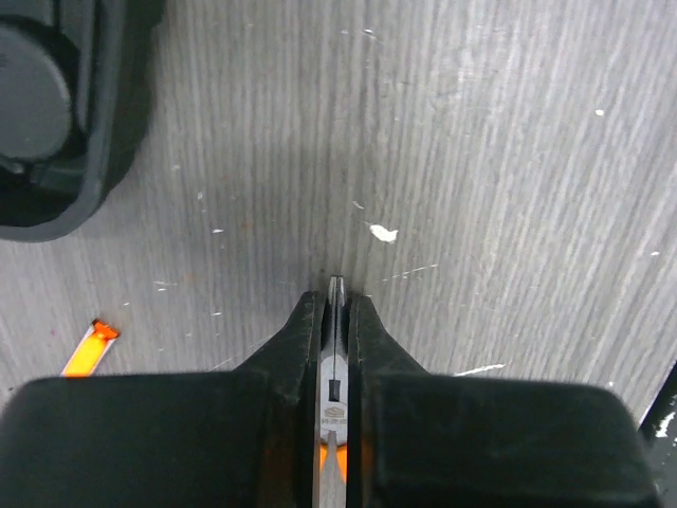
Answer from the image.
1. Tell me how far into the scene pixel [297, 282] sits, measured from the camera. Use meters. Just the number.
0.151
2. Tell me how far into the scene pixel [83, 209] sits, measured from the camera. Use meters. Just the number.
0.107
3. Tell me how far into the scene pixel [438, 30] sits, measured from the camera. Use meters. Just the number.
0.114
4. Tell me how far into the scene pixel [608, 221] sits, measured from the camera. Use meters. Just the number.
0.133
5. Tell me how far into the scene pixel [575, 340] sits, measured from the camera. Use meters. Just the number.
0.153
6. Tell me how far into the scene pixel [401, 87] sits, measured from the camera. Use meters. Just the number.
0.121
